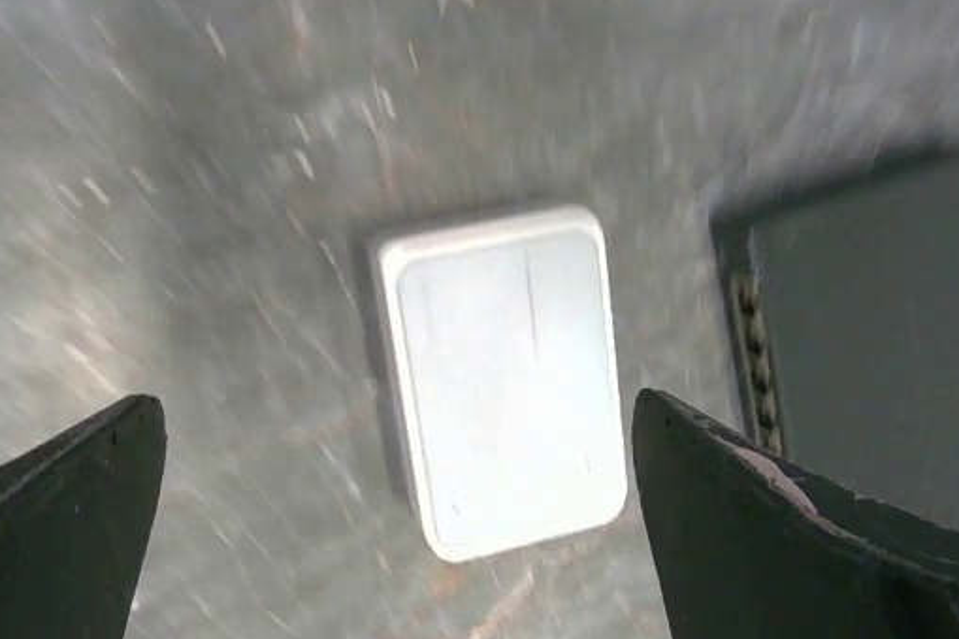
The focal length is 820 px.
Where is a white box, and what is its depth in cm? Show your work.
Location: (494, 285)
Edge pixels: (484, 221), (529, 542)
Span in pixels = √((529 − 484)² + (542 − 221)²) = 324 px
Actual span ≈ 10.5 cm
Depth = focal length × actual span ÷ span in pixels = 820 × 10.5 ÷ 324 = 26.6 cm
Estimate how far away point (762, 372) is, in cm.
27.5
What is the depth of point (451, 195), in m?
0.257
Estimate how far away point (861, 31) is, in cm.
27.7
